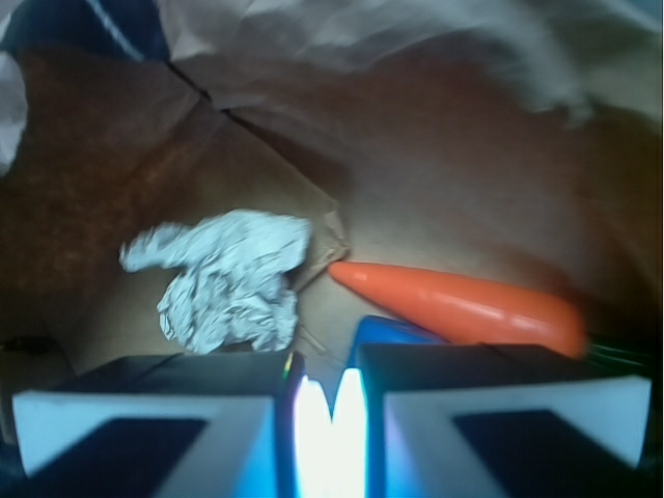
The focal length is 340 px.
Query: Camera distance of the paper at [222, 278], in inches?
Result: Maybe 4.9 inches.
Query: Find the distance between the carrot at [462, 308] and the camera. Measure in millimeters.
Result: 126 millimeters or so.
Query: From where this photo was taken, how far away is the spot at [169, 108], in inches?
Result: I'd say 5.7 inches.
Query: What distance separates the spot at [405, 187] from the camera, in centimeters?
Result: Roughly 14.7 centimeters from the viewpoint.
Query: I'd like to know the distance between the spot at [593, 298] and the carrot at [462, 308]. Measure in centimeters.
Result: I get 5.0 centimeters.
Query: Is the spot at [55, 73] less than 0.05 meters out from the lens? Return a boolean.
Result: false
